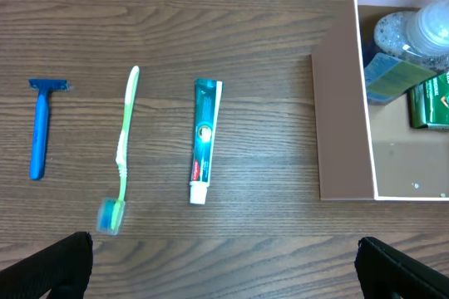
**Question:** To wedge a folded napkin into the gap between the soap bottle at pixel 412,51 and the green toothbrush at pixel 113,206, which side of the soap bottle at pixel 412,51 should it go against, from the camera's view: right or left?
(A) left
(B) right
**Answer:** A

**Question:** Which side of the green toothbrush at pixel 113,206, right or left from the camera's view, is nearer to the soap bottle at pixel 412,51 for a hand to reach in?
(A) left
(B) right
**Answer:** B

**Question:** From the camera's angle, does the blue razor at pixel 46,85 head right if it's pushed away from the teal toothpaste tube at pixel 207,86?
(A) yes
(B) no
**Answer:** B

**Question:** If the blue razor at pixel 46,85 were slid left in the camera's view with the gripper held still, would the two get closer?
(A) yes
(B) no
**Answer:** B

